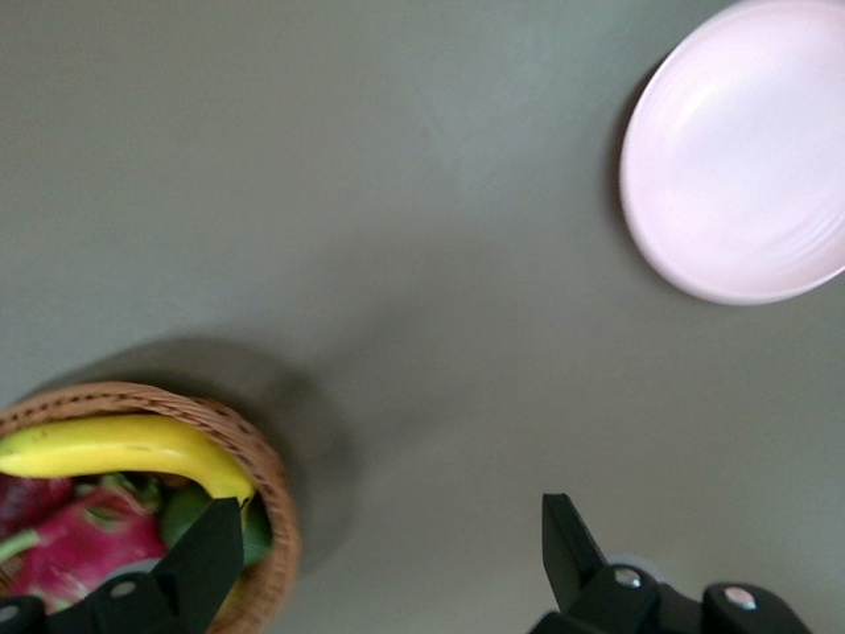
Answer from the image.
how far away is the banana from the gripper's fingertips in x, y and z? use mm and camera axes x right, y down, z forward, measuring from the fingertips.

(-209, 31, 210)

